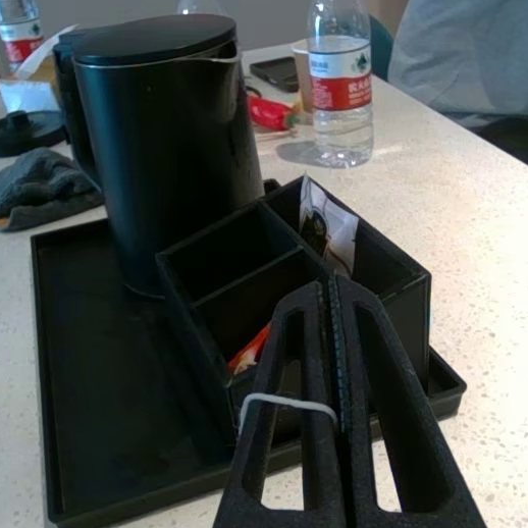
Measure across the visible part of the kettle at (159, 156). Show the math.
Real span ~ 11.8 cm
Opposite edges: (97, 167), (254, 140)
Span in the image = sqrt((254 - 97)**2 + (167 - 140)**2) = 159 px
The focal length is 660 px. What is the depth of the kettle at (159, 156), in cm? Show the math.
Depth = focal length * real span / span in the image = 660 * 11.8 / 159 = 49.0 cm
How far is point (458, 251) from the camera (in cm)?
53.7
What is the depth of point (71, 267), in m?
0.59
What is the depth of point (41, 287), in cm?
56.3
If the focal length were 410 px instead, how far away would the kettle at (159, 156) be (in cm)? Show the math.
Depth = focal length * real span / span in the image = 410 * 11.8 / 159 = 30.4 cm
